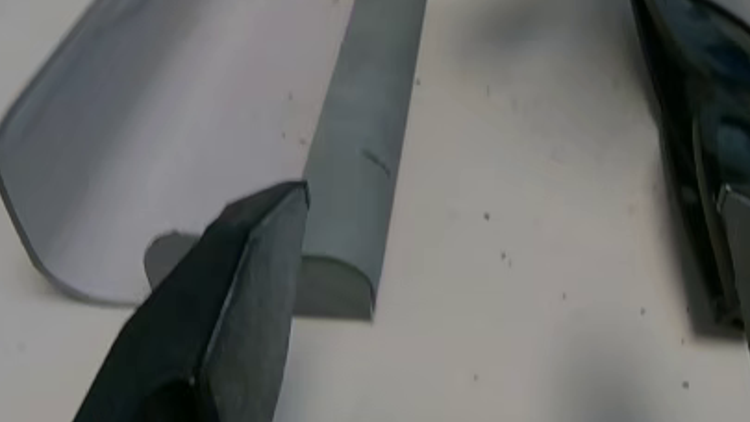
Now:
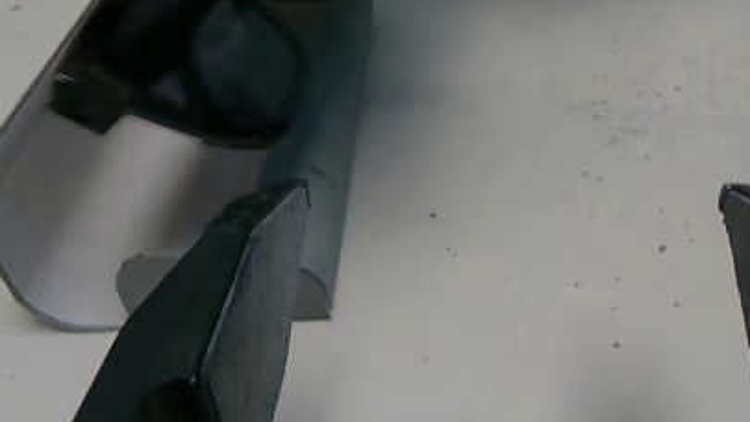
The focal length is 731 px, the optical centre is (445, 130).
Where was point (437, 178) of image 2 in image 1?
[491, 176]
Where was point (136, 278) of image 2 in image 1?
[161, 257]
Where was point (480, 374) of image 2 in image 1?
[531, 400]
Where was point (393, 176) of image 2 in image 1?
[443, 169]
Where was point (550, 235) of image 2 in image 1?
[611, 253]
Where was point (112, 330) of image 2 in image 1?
[132, 306]
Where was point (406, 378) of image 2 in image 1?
[450, 395]
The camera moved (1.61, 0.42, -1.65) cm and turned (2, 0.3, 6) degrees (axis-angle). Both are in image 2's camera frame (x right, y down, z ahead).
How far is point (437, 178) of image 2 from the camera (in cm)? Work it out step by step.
Same point in image 1: (491, 176)
Lens distortion: small
Without the rotation = (491, 176) rotated by (-2, -0.3, -6) degrees = (493, 197)
Disparity in x = 493 − 437 = 56 px
Pixels from centre = 493 − 445 = 48 px
Depth = (focal length × move right − pixels from centre × move ahead) / disparity = (731 × 1.61 − 48 × (-1.65)) / 56 = (1176.91 − (-79.2)) / 56 = 1256.11 / 56 = 22.4 cm
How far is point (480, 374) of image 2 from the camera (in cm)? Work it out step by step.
Same point in image 1: (531, 400)
Lens distortion: small
Without the rotation = (531, 400) rotated by (-2, -0.3, -6) degrees = (558, 419)
Disparity in x = 558 − 480 = 78 px
Pixels from centre = 558 − 445 = 113 px
Depth = (focal length × move right − pixels from centre × move ahead) / disparity = (731 × 1.61 − 113 × (-1.65)) / 78 = (1176.91 − (-186.45)) / 78 = 1363.36 / 78 = 17.5 cm
